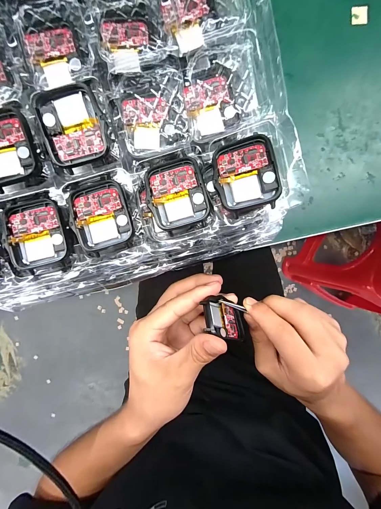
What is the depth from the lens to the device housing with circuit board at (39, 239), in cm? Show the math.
Edge pixels: (30, 203), (42, 266)
Real span parallel to the image plane ≈ 4.3 cm
Span in the image = √((42 − 30)² + (266 − 203)²) = 64 px
Focal length ≈ 230 px
Depth = focal length × real span / span in the image = 230 × 4.3 / 64 = 15.5 cm
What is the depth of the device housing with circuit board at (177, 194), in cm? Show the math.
Edge pixels: (165, 164), (184, 227)
Real span parallel to the image plane ≈ 4.3 cm
Span in the image = √((184 − 165)² + (227 − 164)²) = 66 px
Depth = focal length × real span / span in the image = 230 × 4.3 / 66 = 15.0 cm
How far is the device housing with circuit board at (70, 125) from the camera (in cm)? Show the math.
Edge pixels: (60, 87), (84, 164)
Real span parallel to the image plane ≈ 5.0 cm
Span in the image = √((84 − 60)² + (164 − 87)²) = 81 px
Depth = focal length × real span / span in the image = 230 × 5.0 / 81 = 14.2 cm
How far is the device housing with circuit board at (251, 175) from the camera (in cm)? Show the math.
Edge pixels: (255, 134), (271, 208)
Real span parallel to the image plane ≈ 4.8 cm
Span in the image = √((271 − 255)² + (208 − 134)²) = 76 px
Depth = focal length × real span / span in the image = 230 × 4.8 / 76 = 14.5 cm
